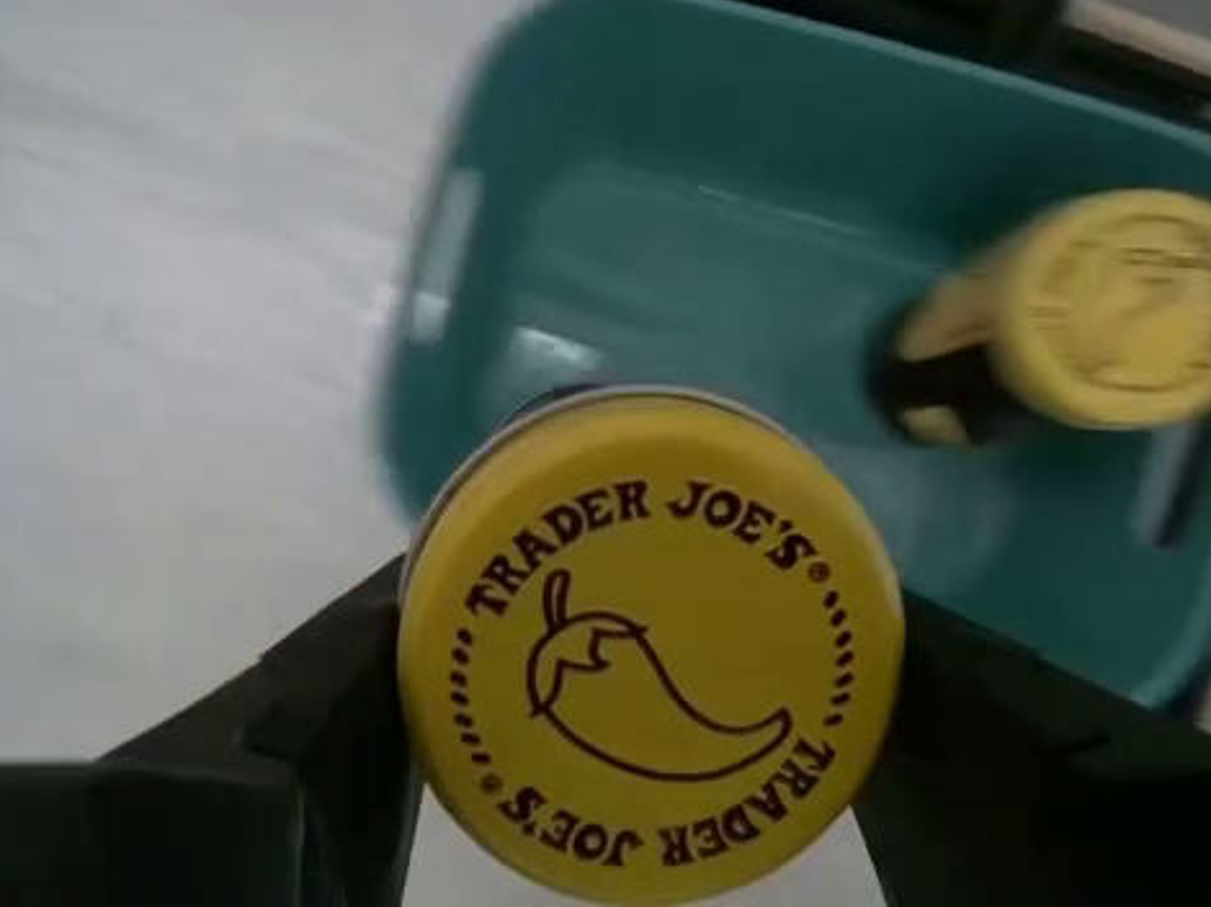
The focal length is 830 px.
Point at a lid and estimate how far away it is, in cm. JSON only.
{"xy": [1137, 279], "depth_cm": 16.7}
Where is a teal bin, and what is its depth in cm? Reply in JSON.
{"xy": [725, 171], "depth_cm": 26.8}
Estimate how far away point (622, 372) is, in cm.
27.5
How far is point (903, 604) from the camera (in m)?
0.09
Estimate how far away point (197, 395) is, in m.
0.28
